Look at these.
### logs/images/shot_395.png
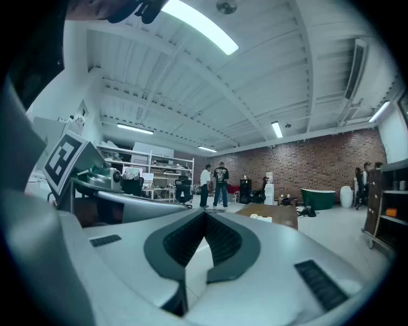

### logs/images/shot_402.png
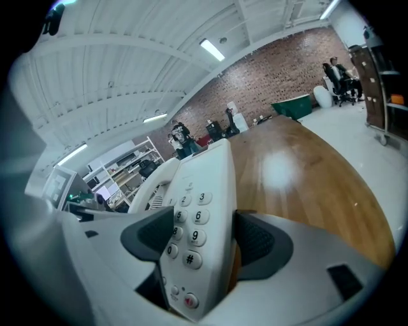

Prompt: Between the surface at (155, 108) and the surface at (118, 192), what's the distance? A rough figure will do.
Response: Roughly 3.4 meters.

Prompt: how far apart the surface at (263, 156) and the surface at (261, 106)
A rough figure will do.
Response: Roughly 3.4 meters.

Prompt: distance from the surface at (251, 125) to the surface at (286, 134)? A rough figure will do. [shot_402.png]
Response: Roughly 3.3 meters.

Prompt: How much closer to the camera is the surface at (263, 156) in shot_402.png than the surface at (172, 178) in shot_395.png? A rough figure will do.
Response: 3.5 meters.

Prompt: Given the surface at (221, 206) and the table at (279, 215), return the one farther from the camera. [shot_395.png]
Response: The surface at (221, 206).

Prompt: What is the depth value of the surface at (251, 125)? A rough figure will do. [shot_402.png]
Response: Roughly 3.1 meters.

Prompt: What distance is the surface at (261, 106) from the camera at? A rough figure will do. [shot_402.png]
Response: Roughly 2.6 meters.

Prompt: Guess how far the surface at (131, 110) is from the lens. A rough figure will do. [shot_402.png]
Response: Roughly 2.5 meters.

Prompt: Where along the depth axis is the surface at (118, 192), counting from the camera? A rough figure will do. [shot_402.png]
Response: Roughly 1.8 meters.

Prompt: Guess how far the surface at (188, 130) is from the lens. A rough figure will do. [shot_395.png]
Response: Roughly 3.6 meters.

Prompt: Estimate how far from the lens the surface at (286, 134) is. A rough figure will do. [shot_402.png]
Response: Roughly 0.3 meters.

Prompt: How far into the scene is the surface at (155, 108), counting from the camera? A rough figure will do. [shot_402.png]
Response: Roughly 3.5 meters.

